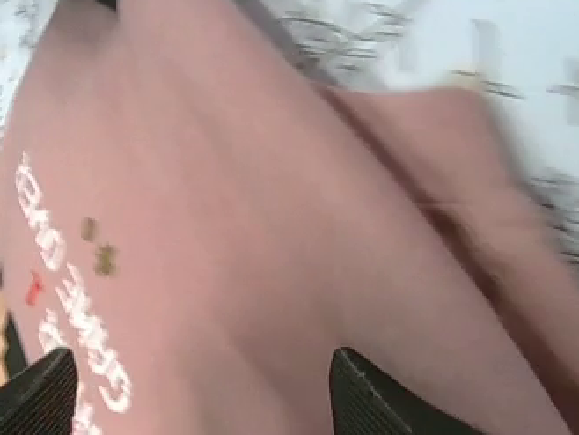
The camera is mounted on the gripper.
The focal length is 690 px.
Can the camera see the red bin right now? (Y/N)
N
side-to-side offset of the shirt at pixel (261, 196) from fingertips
right by 1.4 centimeters
